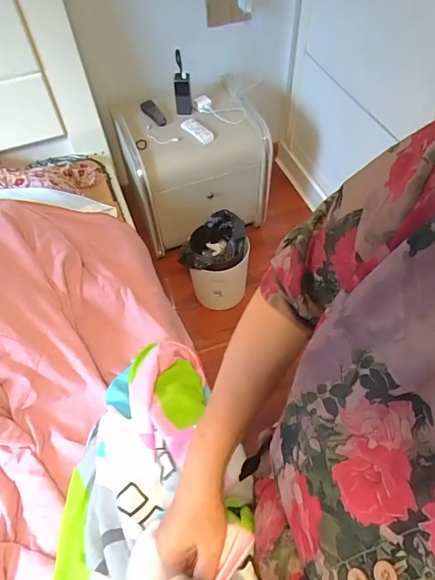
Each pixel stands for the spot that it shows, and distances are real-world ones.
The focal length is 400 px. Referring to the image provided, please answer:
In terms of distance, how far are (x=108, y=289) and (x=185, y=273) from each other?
0.583 meters

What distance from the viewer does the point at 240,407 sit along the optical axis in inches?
15.81

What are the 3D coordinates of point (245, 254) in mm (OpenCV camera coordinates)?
(94, -117, 1336)

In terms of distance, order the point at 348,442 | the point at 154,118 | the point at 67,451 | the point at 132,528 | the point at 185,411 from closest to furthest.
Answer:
the point at 348,442 < the point at 132,528 < the point at 185,411 < the point at 67,451 < the point at 154,118

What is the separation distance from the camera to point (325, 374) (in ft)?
0.844

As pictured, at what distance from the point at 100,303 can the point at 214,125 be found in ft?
3.134

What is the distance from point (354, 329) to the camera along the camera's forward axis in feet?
0.806

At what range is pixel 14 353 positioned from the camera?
84.4 centimetres

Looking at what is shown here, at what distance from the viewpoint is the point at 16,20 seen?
4.044 feet

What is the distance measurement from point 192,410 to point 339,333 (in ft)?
1.789

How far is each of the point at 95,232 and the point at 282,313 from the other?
2.869 ft

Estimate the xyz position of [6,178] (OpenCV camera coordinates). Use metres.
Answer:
(-0.663, -0.351, 1.273)

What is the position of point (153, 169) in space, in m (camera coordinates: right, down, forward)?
(-0.229, -0.432, 1.445)

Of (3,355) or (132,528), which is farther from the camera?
(3,355)

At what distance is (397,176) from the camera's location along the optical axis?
26.8 centimetres

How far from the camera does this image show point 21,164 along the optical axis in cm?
148.8

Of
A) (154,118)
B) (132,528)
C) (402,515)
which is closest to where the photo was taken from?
(402,515)

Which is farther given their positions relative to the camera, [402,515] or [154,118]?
[154,118]

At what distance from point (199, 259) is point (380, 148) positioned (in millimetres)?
1787

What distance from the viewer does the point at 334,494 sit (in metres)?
0.236

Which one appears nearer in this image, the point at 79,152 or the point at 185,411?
the point at 185,411

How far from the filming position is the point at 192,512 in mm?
377

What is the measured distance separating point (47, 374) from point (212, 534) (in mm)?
611
